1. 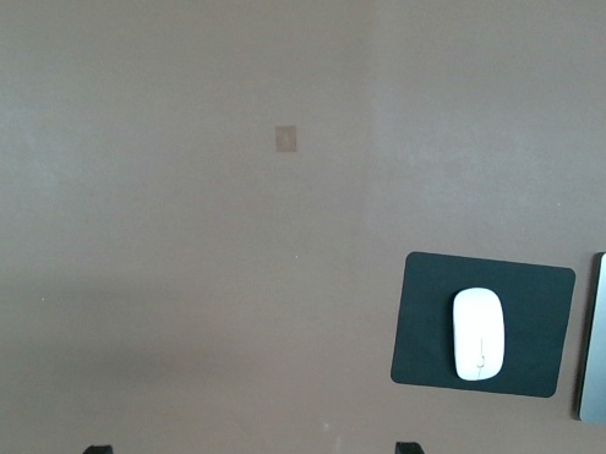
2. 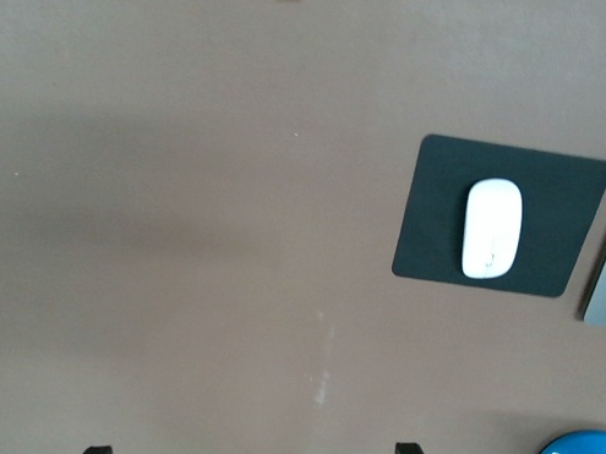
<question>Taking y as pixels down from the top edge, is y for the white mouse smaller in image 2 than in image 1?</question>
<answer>yes</answer>
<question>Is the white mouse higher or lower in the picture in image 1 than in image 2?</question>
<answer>lower</answer>
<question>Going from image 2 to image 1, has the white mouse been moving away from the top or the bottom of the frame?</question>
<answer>the top</answer>
